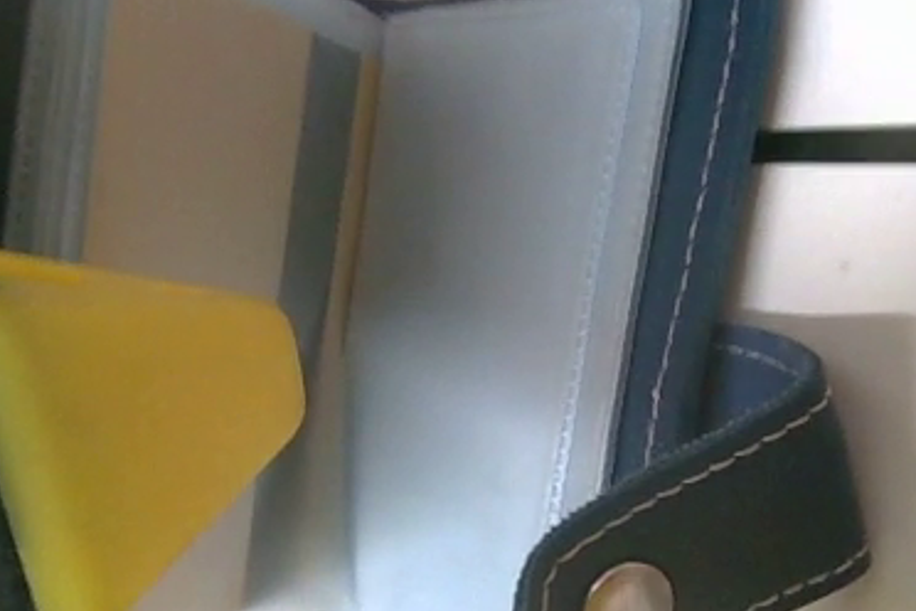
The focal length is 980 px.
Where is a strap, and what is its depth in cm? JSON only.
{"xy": [744, 516], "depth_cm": 9.7}
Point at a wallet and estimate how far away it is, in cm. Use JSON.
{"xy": [483, 188], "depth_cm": 13.6}
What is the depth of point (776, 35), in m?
0.11
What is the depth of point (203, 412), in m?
0.10
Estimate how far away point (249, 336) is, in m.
0.11
